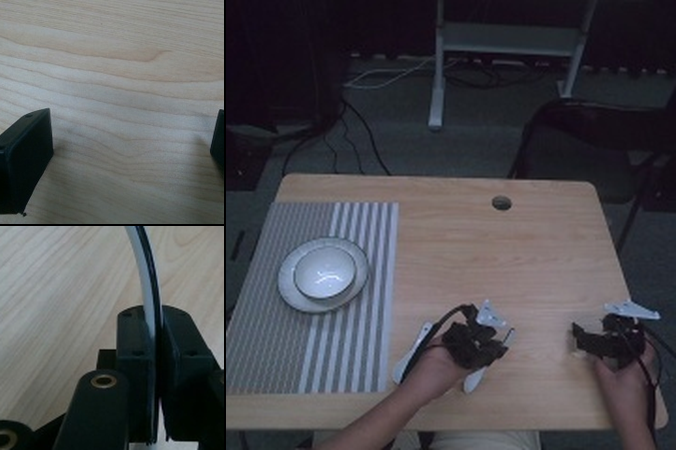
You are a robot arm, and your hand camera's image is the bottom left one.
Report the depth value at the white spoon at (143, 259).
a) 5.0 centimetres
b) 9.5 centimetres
b
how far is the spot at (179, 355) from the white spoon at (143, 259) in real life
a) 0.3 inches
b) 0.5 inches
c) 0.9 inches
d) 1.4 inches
d
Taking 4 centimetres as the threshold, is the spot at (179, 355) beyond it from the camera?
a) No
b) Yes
b
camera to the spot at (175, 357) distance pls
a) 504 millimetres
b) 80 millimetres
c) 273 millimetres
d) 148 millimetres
b
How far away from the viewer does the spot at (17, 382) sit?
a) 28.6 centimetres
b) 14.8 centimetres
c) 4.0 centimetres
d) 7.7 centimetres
b
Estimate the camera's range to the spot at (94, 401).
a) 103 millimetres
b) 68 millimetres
b
